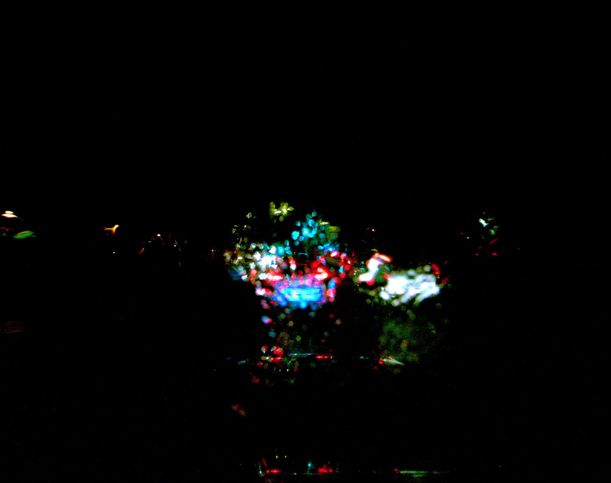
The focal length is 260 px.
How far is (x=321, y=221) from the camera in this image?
43612 millimetres

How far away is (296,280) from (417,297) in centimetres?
325

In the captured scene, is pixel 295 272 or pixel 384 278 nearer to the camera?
pixel 295 272

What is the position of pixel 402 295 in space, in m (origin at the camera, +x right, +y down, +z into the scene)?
(2.57, 1.40, 6.85)

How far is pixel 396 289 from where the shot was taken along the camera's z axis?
686 centimetres

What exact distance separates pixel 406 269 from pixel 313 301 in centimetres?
269

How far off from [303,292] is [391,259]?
257 cm

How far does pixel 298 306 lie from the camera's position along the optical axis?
605 cm

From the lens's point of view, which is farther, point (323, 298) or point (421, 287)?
point (421, 287)

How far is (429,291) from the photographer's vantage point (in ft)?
22.6

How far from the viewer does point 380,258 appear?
701 cm

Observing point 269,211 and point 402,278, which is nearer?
point 402,278

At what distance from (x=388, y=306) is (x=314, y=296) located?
2.19 metres

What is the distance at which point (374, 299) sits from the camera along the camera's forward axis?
23.7 ft

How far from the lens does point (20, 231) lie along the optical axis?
10.0m

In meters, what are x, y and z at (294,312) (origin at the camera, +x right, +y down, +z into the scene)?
(-0.25, 1.64, 6.08)

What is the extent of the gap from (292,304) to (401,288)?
295cm

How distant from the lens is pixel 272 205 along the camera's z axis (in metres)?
17.3

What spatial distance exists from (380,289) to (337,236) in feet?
121

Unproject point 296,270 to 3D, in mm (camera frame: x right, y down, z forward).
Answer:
(-205, 696, 6245)

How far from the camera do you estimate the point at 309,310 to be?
6.05 metres
